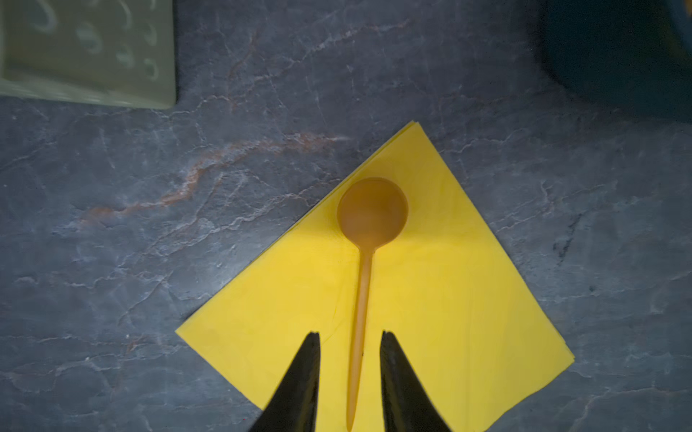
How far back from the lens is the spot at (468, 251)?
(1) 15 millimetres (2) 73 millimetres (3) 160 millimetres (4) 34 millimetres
(3)

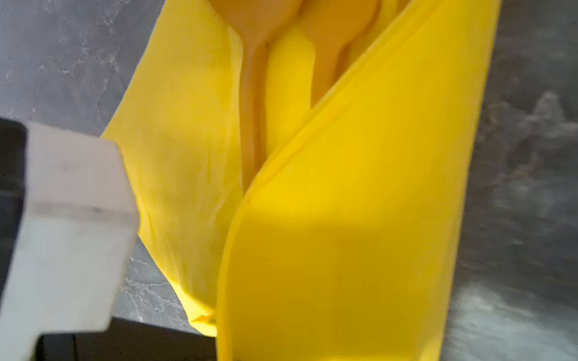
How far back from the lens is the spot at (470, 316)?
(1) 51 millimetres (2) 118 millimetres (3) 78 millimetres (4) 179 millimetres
(2)

